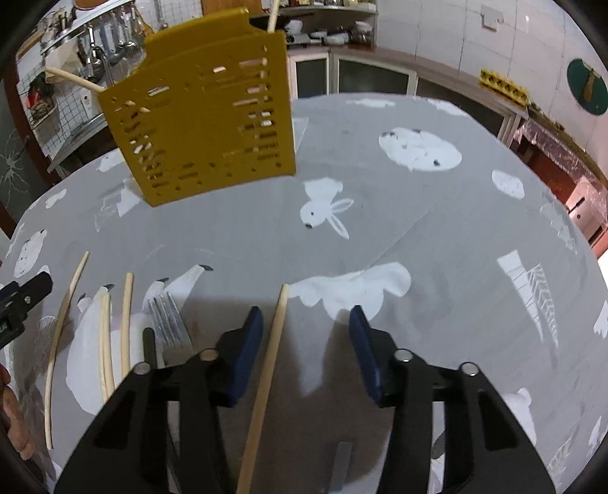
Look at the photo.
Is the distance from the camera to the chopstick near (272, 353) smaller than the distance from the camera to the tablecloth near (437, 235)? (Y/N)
Y.
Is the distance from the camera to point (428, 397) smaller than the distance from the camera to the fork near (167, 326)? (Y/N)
Y.
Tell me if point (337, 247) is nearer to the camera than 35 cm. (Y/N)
Y.
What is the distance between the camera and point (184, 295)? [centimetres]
13.8 cm from the camera.
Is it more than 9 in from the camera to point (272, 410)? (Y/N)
N.
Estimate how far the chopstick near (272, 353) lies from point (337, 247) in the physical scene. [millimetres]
It comes to 80 mm.
